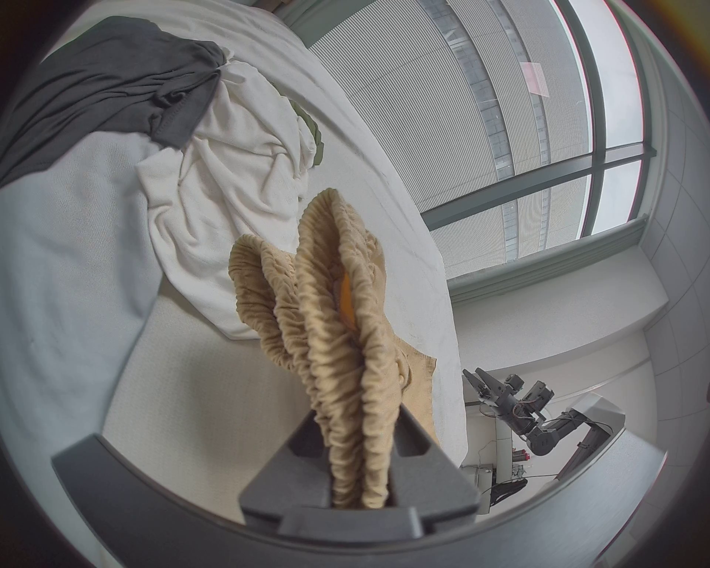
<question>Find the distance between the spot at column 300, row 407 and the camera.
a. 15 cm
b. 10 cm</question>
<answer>a</answer>
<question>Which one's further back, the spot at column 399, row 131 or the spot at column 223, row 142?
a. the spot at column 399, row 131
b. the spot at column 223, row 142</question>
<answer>a</answer>
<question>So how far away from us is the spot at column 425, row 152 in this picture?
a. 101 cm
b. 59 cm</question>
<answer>a</answer>
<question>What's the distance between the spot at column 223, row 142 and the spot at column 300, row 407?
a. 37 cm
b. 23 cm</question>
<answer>b</answer>
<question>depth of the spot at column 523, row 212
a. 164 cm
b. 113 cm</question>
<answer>b</answer>
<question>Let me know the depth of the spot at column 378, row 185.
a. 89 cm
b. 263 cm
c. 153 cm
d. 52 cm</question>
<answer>d</answer>
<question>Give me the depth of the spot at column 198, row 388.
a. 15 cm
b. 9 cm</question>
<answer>b</answer>
